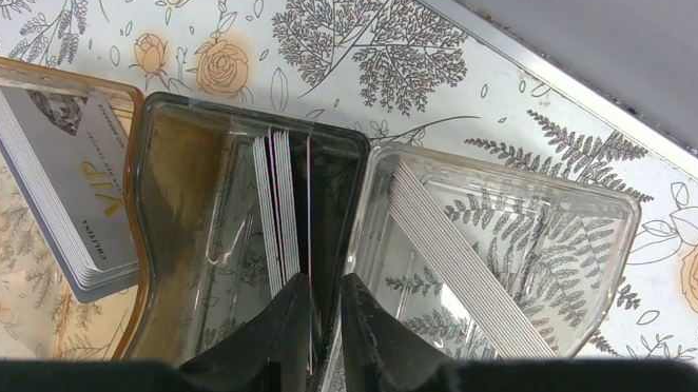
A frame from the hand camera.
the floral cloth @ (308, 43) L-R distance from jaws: 0.008 m left
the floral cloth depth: 0.209 m
